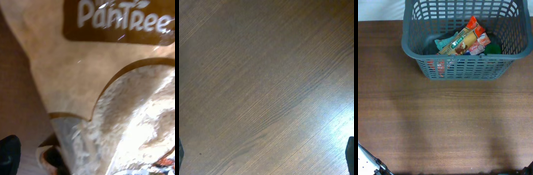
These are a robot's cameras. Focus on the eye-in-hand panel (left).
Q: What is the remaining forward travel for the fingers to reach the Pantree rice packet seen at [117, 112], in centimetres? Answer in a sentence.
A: The forward offset of the Pantree rice packet seen at [117, 112] from the gripper's fingertips along the approach axis is 1.6 centimetres.
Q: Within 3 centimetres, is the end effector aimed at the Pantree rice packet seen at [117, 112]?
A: yep
